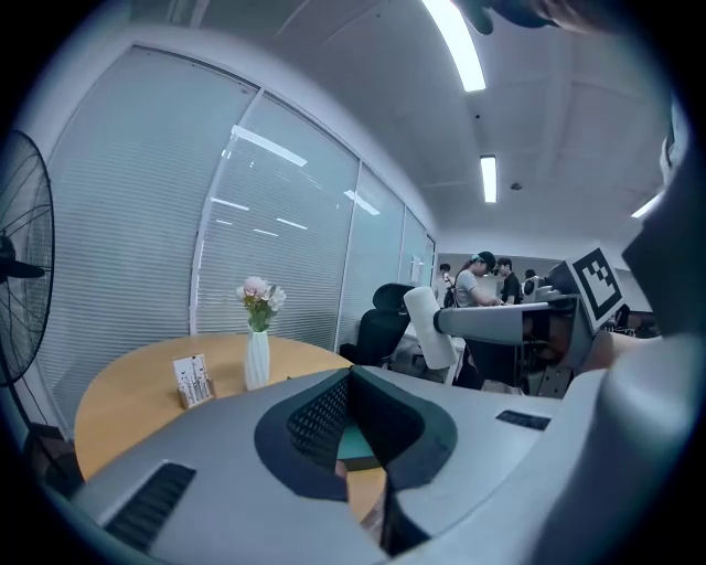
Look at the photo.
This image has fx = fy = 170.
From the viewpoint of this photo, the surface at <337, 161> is 1.3 meters away.
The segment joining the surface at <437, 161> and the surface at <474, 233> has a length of 2.0 meters.
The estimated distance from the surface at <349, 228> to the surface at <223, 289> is 1.2 meters.
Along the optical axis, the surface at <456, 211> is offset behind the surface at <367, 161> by 2.1 meters.
